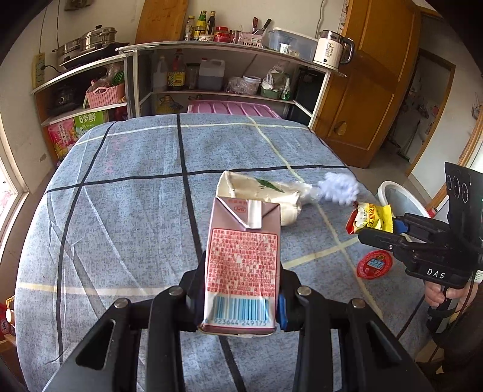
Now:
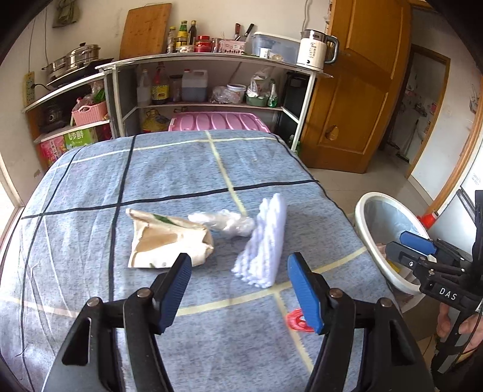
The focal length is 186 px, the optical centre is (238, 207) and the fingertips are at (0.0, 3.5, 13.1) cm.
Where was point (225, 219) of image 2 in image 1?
[302, 188]
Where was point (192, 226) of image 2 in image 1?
[289, 191]
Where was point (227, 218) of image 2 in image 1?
[302, 187]
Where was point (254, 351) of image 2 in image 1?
[338, 295]
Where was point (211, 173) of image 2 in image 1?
[268, 153]
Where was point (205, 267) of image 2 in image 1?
[288, 228]
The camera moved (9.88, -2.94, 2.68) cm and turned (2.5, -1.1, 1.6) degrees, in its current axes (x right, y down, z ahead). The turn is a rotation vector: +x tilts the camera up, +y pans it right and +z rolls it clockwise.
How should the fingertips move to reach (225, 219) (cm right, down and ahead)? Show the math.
Same point in image 1: (302, 188)
Lens distortion: small
Corrected for the turn = (302, 188) rotated by (-2.5, 1.1, -1.6) degrees = (305, 194)
Shift in x = 305 - 225 = 80 px
Pixels from centre = 305 - 238 = 67 px
Depth = (focal length × move right - pixels from centre × move ahead) / shift = (186 × 9.88 - 67 × 2.68) / 80 = (1837.68 - 179.56) / 80 = 1658.12 / 80 = 20.7 cm
Right of the camera = (x - centre x) × depth / focal length = (225 - 238) × 20.7 / 186 = -1.4 cm
Down from the camera = (y - centre y) × depth / focal length = (219 - 207) × 20.7 / 186 = 1.3 cm
From the fingertips = (right, down, depth) - fingertips = (-1.4, 1.3, 20.7) - (0.0, 3.5, 13.1) = (-1.4, -2.2, 7.6) cm
Would closing now pinch that exact spot? no
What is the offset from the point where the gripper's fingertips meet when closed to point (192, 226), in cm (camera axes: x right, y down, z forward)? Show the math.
Same point in image 1: (289, 191)
Lens distortion: small
Corrected for the turn = (289, 191) rotated by (-2.5, 1.1, -1.6) degrees = (292, 198)
Shift in x = 292 - 192 = 100 px
Pixels from centre = 292 - 238 = 54 px
Depth = (focal length × move right - pixels from centre × move ahead) / shift = (186 × 9.88 - 54 × 2.68) / 100 = (1837.68 - 144.72) / 100 = 1692.96 / 100 = 16.9 cm
Right of the camera ≈ -4.4 cm
Down from the camera ≈ 1.8 cm
From the fingertips = (right, down, depth) - fingertips = (-4.4, 1.8, 16.9) - (0.0, 3.5, 13.1) = (-4.4, -1.7, 3.8) cm
Would closing now pinch that exact spot? no
